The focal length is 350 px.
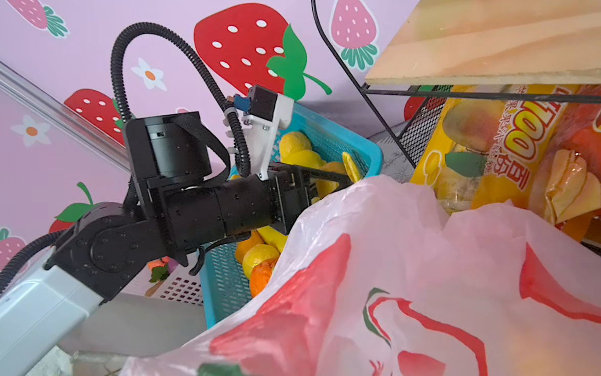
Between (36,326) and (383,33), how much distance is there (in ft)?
1.542

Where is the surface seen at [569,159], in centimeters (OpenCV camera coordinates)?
(15.0, -1.5, 17.9)

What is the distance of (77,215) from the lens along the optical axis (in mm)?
815

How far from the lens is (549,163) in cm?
19.2

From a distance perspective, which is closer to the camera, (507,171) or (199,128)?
(507,171)

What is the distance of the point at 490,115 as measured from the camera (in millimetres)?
274

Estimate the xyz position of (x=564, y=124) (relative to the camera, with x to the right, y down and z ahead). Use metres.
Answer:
(0.164, -0.036, 0.201)

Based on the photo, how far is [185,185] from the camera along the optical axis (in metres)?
0.318

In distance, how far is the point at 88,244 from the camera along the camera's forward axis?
0.286 m

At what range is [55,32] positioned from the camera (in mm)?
685

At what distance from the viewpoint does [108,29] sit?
2.101 ft

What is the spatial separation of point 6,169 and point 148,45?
395mm

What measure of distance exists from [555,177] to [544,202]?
1.5 cm

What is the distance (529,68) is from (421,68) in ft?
0.285

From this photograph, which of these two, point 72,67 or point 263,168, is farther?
point 72,67

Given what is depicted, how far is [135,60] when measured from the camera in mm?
672

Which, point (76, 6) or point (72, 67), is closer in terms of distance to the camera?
point (76, 6)

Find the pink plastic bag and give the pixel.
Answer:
(438, 351)
